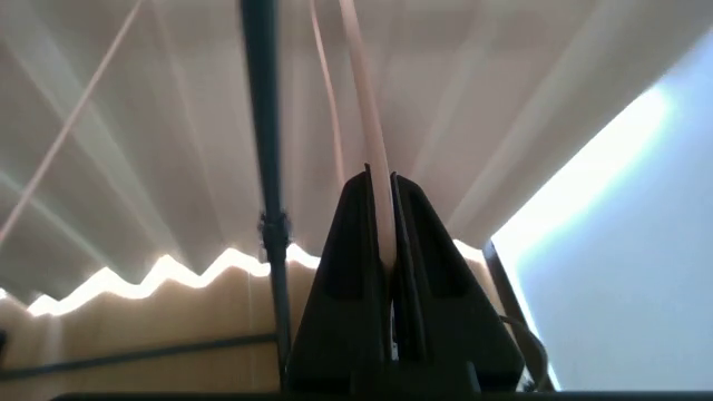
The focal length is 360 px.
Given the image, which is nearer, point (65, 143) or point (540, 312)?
point (65, 143)

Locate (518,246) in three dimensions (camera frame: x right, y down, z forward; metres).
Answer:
(0.483, 0.136, 1.067)

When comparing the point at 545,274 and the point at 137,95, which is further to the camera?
the point at 545,274

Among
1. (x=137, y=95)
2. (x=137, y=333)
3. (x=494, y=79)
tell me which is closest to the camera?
(x=137, y=95)

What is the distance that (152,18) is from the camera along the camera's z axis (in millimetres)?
461

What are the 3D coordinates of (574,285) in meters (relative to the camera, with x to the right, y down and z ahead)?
(0.548, 0.213, 0.900)

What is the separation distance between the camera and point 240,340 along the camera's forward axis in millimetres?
961

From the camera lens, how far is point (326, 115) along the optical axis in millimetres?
698

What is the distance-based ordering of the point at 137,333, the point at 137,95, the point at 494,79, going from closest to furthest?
the point at 137,95 → the point at 494,79 → the point at 137,333

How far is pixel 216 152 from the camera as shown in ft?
2.325

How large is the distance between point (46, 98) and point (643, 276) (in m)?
1.111

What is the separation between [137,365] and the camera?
892 mm

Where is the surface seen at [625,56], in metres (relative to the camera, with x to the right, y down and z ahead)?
(0.504, -0.269, 0.668)

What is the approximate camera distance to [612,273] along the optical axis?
80.9cm

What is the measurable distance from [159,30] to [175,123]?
6.83 inches

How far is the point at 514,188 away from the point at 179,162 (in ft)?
2.730

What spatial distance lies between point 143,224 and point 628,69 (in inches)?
42.68

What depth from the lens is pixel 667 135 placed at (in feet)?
2.280

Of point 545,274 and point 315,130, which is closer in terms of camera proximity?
point 315,130

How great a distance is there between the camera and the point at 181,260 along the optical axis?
102.3 centimetres

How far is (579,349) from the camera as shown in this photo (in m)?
0.911

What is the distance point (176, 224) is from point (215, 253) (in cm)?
18.4

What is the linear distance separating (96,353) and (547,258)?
1.183 m
